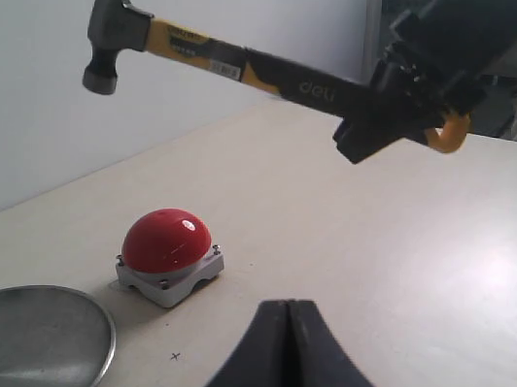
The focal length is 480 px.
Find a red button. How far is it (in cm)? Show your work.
Location: (167, 241)
Edge pixels: (124, 241), (210, 241)
Size in pixels = 210 - 124 = 86 px
Actual size ≈ 8.7 cm
Depth = focal length * actual size / size in pixels = 480 * 8.7 / 86 = 48.6 cm
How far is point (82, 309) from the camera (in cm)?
45.8
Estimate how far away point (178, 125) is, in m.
0.905
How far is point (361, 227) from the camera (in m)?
0.619
